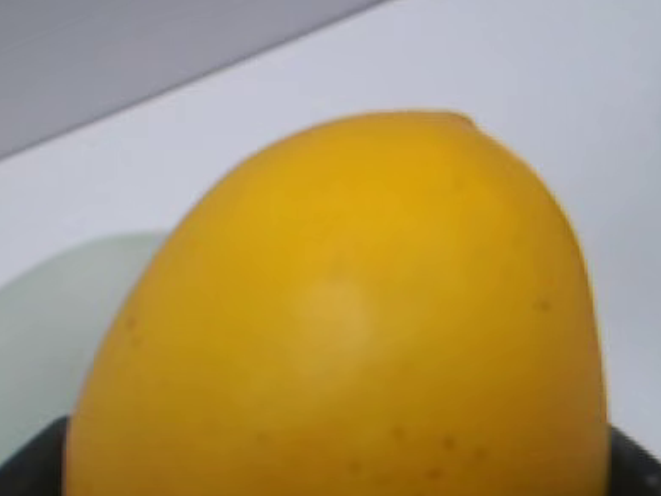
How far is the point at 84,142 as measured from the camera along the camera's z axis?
34.0 cm

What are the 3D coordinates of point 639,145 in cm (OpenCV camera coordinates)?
(11.6, -3.8, 32.0)

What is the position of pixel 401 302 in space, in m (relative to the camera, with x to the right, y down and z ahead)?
(0.007, 0.005, 0.077)

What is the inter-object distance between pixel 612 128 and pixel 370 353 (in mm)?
276

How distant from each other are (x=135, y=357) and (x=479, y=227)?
3.7cm

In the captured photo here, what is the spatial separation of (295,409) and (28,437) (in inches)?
8.11

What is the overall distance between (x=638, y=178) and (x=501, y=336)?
255 millimetres

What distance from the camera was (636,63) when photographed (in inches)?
13.36

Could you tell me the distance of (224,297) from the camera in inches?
3.16

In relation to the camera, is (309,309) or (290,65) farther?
(290,65)

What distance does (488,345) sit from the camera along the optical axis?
0.08 metres

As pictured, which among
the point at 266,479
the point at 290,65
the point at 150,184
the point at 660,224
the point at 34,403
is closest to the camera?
the point at 266,479

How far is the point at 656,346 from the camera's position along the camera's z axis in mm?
279

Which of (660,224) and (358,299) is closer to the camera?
(358,299)

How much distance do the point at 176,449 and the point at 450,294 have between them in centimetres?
3.0

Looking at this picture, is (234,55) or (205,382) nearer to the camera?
(205,382)

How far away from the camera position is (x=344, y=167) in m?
0.09

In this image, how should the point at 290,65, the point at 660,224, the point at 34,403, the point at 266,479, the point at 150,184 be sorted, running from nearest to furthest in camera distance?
the point at 266,479 → the point at 34,403 → the point at 660,224 → the point at 150,184 → the point at 290,65

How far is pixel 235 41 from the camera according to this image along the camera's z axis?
34.5 centimetres

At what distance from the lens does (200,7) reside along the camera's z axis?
322 millimetres

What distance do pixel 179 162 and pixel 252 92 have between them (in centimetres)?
4.4

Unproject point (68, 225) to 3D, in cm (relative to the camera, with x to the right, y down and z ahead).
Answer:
(-10.1, -0.9, 32.1)

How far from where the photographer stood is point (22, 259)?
31.5 cm
